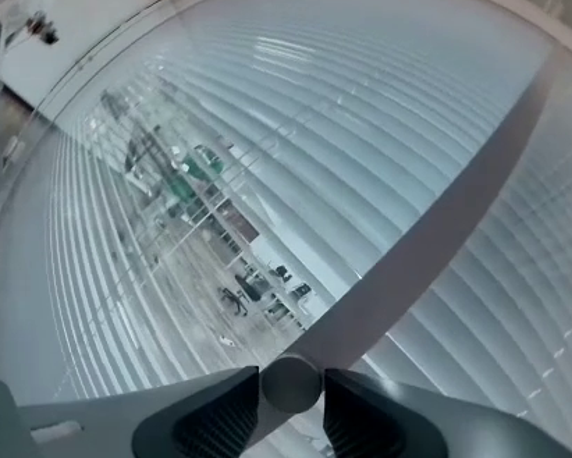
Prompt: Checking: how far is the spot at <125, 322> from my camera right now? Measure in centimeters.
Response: It's roughly 20.0 cm from the lens.

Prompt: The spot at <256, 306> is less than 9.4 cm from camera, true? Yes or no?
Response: no

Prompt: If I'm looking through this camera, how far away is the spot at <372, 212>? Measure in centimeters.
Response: 18.5 cm from the camera.

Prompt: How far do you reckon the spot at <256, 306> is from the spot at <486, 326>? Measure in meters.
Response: I get 0.206 m.

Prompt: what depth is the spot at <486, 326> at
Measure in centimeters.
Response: Somewhere near 12.1 cm.

